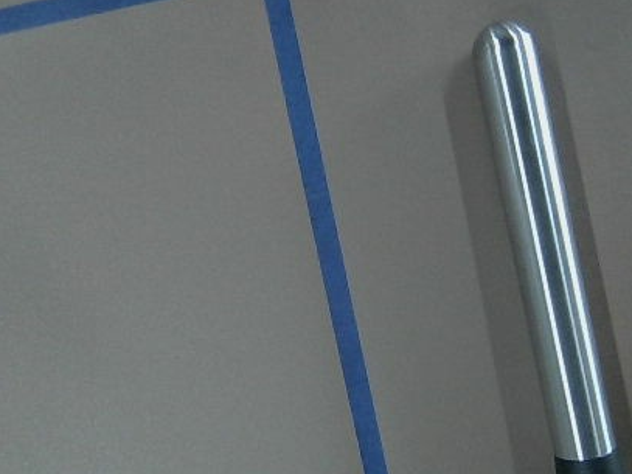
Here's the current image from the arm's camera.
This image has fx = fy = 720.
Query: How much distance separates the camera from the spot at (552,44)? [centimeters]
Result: Its depth is about 29.2 cm.
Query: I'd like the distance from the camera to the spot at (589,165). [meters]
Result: Depth: 0.293 m.
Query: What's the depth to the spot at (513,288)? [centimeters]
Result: The camera is 29.6 cm from the spot at (513,288).
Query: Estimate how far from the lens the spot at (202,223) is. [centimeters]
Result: Its depth is about 29.9 cm.
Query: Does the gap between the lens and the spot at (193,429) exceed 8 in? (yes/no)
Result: Yes
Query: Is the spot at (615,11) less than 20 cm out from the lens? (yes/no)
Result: No
